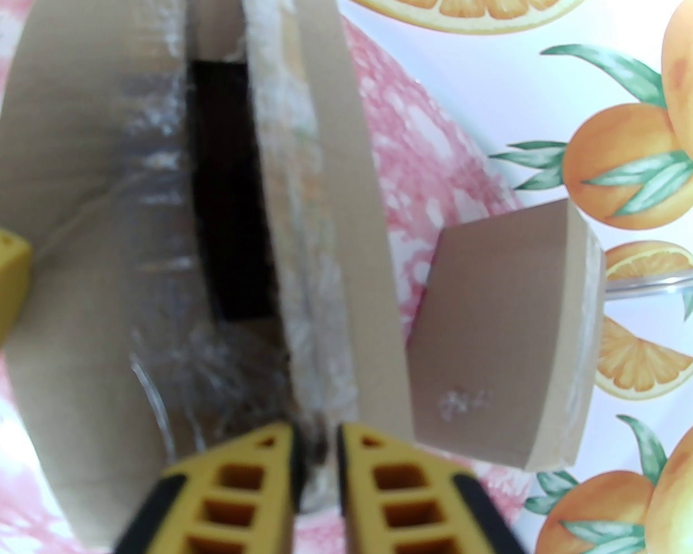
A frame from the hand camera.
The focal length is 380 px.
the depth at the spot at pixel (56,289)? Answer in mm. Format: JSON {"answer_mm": 77}
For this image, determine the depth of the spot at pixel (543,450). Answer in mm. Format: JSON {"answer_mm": 220}
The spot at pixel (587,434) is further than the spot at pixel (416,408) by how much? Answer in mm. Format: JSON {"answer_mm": 240}
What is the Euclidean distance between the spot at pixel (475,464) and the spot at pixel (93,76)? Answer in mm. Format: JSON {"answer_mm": 540}
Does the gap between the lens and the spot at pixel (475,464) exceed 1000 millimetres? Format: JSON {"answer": false}
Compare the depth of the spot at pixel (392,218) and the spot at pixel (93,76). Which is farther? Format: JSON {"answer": "spot at pixel (392,218)"}
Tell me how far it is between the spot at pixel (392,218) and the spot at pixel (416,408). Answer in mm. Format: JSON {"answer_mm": 187}
